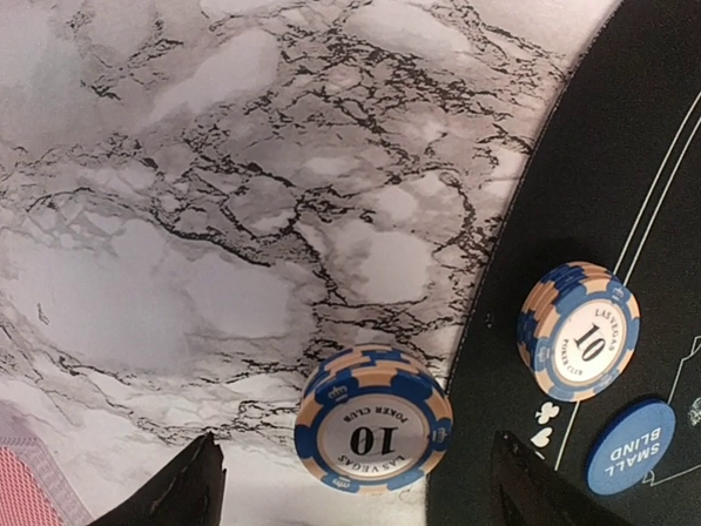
sideways offset of the blue button from fingertips (mm) ... 116 right
the blue button distance along gripper axis (mm) ... 17
the blue button height off gripper centerline, wrist view (mm) ... 35 down
